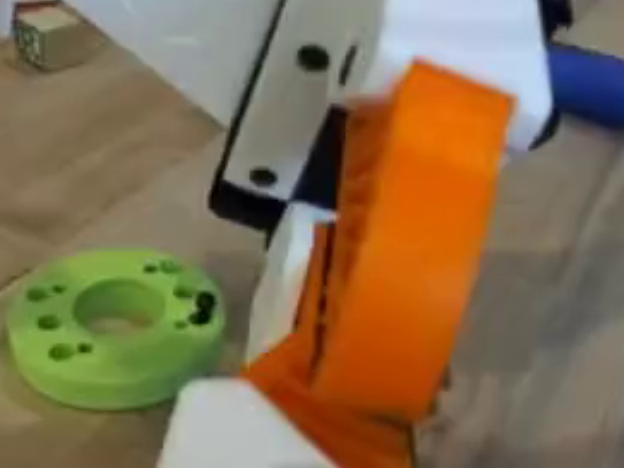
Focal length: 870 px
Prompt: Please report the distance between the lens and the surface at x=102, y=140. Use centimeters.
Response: Roughly 53.3 cm from the viewpoint.

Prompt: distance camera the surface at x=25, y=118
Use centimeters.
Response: Its depth is about 54.5 cm.

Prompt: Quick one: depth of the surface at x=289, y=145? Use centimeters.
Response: About 23.3 cm from the camera.

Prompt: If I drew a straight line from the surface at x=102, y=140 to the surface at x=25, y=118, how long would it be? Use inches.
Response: Looks like 2.0 in.

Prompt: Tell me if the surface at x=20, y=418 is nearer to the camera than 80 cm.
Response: Yes

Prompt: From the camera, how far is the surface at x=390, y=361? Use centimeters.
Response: I'd estimate 13.5 cm.

